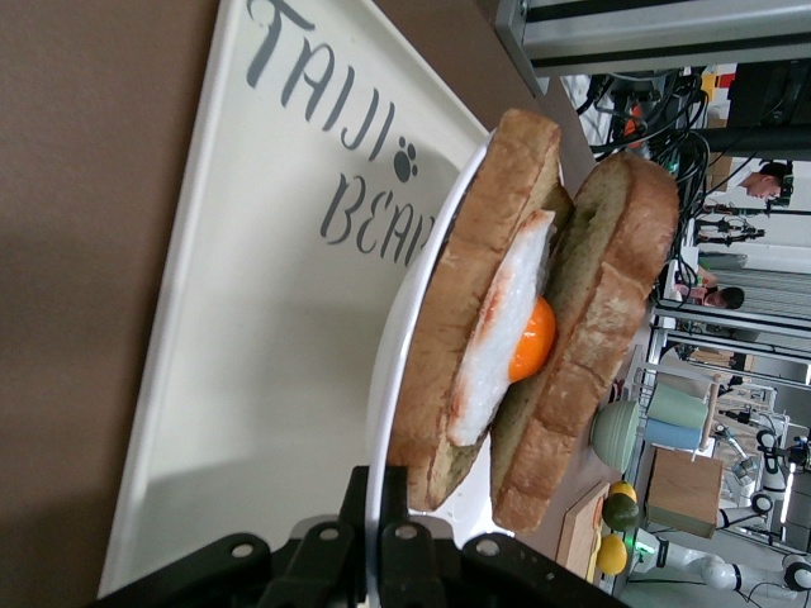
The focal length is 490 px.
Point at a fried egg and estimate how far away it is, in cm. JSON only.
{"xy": [513, 332], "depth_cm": 15.5}
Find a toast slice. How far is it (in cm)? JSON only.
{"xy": [516, 183], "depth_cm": 13.6}
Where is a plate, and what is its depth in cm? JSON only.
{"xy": [469, 519], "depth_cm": 26.2}
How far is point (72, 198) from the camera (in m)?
0.12
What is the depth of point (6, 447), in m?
0.11
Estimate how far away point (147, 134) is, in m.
0.13
